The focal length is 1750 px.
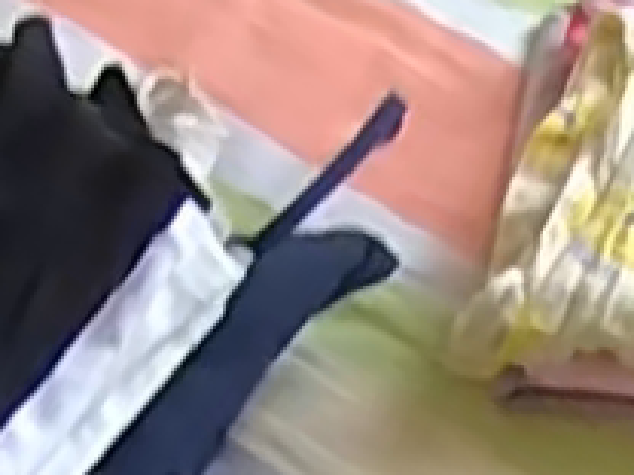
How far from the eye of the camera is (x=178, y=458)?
0.702m

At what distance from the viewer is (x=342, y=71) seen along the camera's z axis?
0.896 meters

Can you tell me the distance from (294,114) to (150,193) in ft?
0.703

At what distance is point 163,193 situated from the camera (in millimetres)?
670

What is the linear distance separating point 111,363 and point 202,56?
0.277 m

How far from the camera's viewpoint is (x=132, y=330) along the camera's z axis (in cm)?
67.2

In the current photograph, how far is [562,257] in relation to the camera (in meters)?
0.724

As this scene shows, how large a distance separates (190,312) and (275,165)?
0.184 m

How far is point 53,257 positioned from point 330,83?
26.8 cm

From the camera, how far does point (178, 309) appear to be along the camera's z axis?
686 mm

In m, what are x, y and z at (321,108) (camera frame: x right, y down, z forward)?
(0.003, -0.064, 0.878)

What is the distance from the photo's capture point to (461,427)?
74.5 centimetres

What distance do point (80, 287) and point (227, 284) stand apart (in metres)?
0.067

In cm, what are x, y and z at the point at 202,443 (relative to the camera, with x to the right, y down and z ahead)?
(-4.7, 8.4, 71.6)

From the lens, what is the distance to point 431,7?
0.925 m

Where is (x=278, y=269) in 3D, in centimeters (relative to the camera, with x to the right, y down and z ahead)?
(-1.6, 1.3, 73.2)

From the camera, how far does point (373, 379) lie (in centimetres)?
76.5

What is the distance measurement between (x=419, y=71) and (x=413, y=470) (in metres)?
0.241
